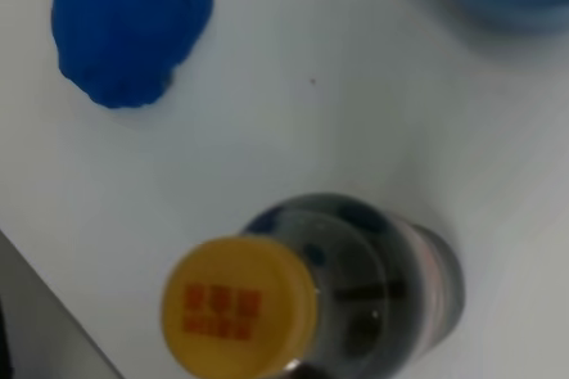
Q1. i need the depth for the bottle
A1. 17.4 centimetres.

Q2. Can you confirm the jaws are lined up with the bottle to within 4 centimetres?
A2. Yes.

